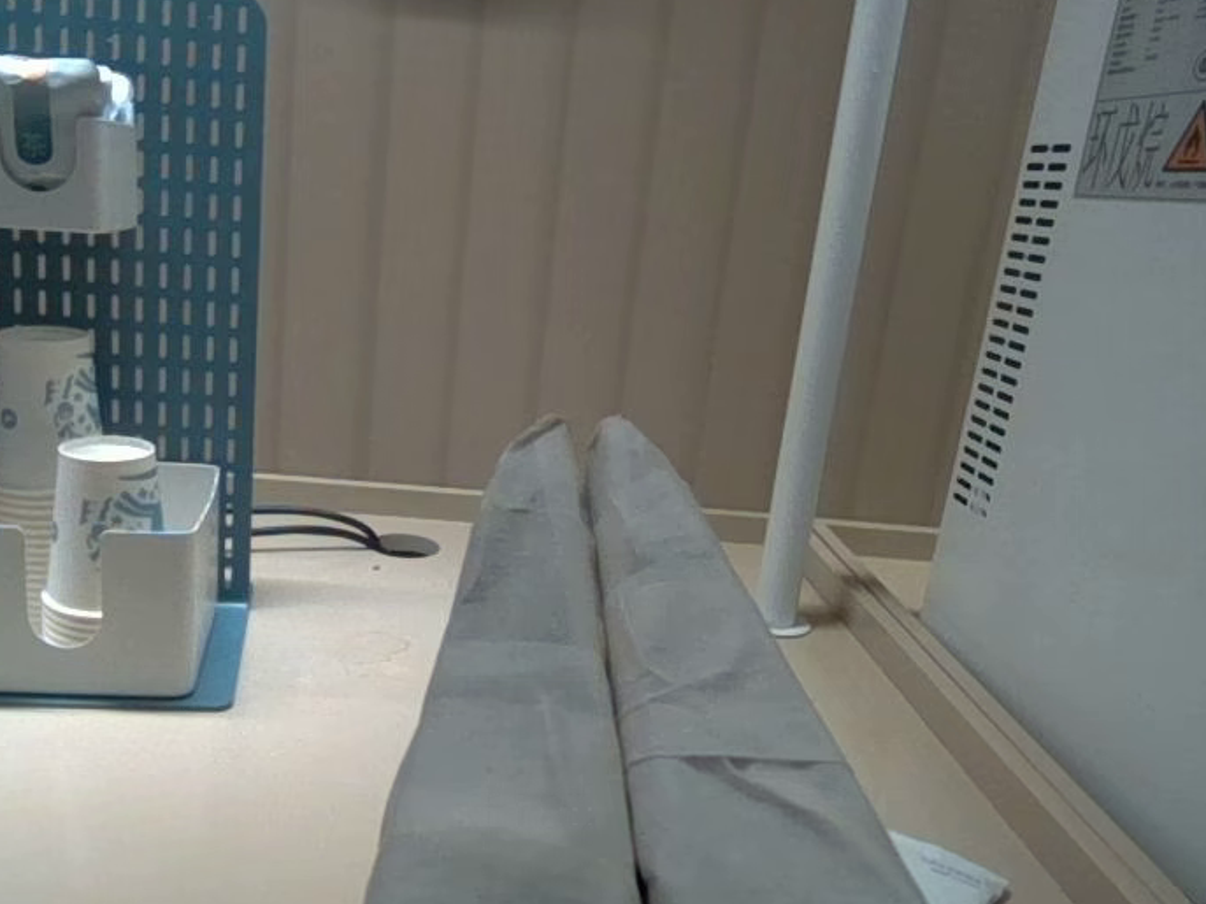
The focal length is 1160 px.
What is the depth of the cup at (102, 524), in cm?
60.8
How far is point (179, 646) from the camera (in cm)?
64.1
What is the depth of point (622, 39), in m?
0.919
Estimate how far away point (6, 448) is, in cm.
66.6
